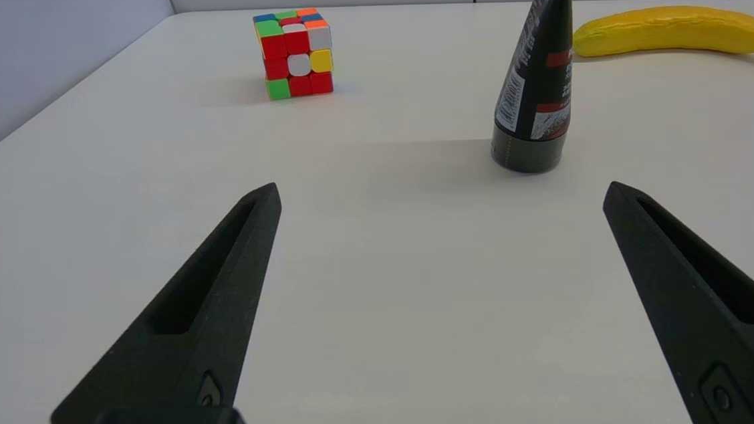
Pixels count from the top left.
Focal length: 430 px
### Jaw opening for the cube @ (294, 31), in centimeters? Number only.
5.6

